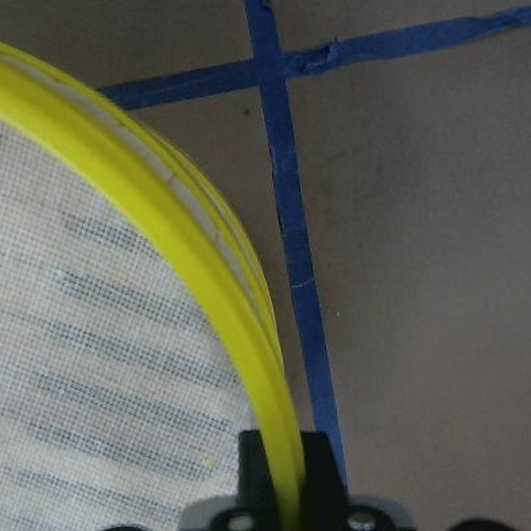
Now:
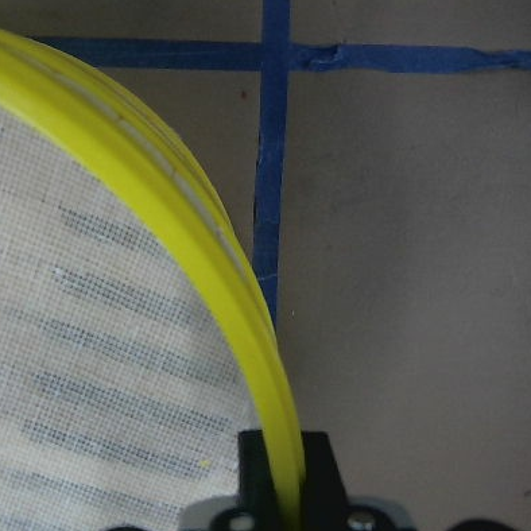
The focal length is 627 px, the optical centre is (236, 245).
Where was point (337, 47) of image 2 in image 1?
[329, 47]
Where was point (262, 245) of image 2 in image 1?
[293, 253]
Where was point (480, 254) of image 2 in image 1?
[519, 220]
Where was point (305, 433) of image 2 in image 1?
on the gripper
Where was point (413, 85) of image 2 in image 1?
[414, 67]
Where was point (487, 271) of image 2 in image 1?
[529, 237]
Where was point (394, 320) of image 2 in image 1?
[441, 302]
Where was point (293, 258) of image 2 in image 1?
[326, 259]
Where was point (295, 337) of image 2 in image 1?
[345, 336]
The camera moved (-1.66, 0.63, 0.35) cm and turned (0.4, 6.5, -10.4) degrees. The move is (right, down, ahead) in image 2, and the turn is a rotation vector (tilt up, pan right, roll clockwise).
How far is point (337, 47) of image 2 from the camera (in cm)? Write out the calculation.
Same point in image 1: (329, 47)
Lens distortion: small
Corrected for the turn = (329, 47) rotated by (-0.4, -6.5, 10.4) degrees = (291, 68)
Shift in x = 291 - 337 = -46 px
Pixels from centre = 291 - 236 = 55 px
Depth = (focal length × move right - pixels from centre × move ahead) / shift = (627 × (-1.66) - 55 × 0.35) / (-46) = (-1040.82 - 19.25) / (-46) = -1060.07 / (-46) = 23.0 cm
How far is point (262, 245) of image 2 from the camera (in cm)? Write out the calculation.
Same point in image 1: (293, 253)
Lens distortion: small
Corrected for the turn = (293, 253) rotated by (-0.4, -6.5, 10.4) degrees = (219, 261)
Shift in x = 219 - 262 = -43 px
Pixels from centre = 219 - 236 = -17 px
Depth = (focal length × move right - pixels from centre × move ahead) / shift = (627 × (-1.66) - (-17) × 0.35) / (-43) = (-1040.82 - (-5.95)) / (-43) = -1034.87 / (-43) = 24.1 cm
